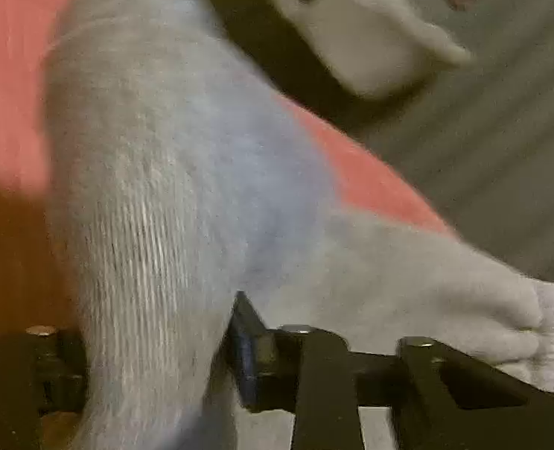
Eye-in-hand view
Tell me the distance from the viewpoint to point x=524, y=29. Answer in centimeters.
Approx. 157.8 centimeters.
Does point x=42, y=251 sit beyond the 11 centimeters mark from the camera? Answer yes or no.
Yes.
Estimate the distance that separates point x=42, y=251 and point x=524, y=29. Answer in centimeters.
Approx. 171.6 centimeters.
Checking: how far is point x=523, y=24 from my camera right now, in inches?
Approx. 62.5 inches.
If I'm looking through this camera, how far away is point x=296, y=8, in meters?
Approx. 1.497 meters.
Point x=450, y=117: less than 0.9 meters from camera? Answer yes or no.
No.
